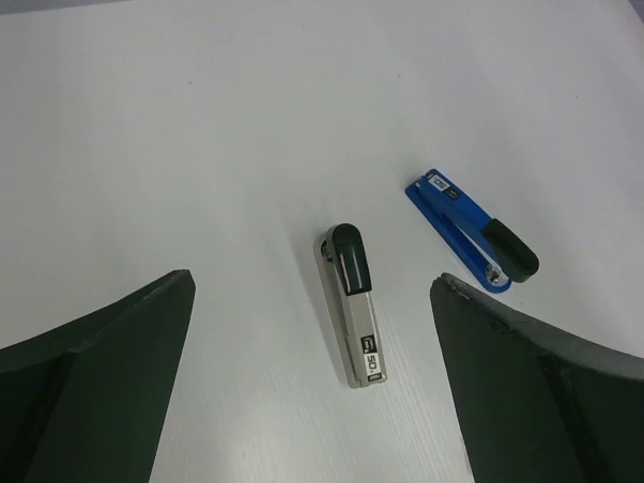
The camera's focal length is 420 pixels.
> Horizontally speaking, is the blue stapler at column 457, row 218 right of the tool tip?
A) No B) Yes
B)
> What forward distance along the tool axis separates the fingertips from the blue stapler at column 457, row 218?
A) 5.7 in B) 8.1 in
B)
